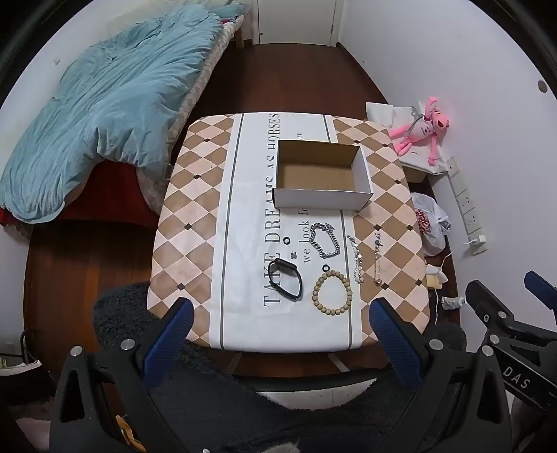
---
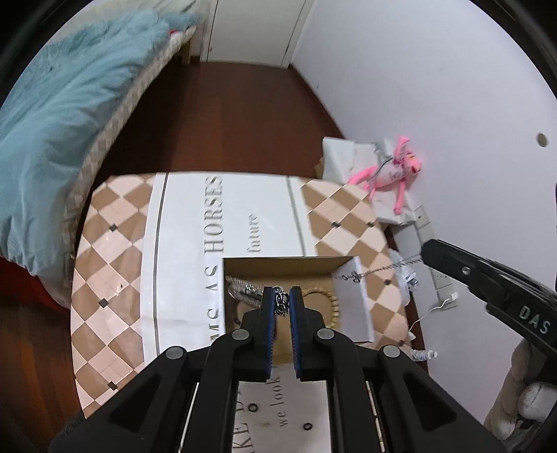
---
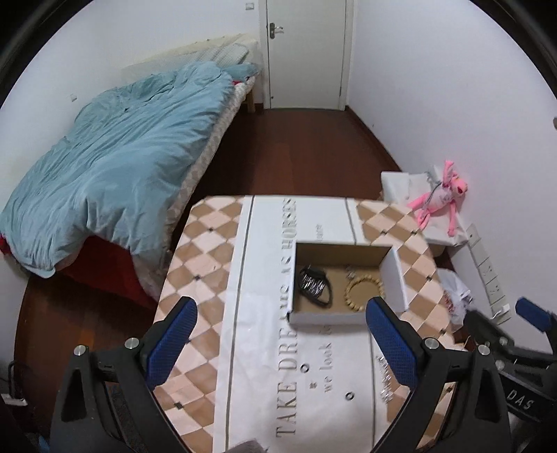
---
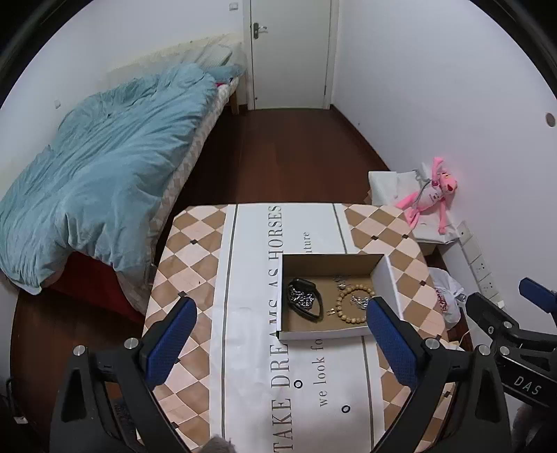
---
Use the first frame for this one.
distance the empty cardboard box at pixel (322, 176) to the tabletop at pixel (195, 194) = 27.7 cm
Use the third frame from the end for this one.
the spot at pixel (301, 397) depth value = 23.7 cm
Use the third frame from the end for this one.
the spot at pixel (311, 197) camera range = 39.5 cm
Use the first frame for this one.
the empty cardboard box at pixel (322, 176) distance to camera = 44.6 cm
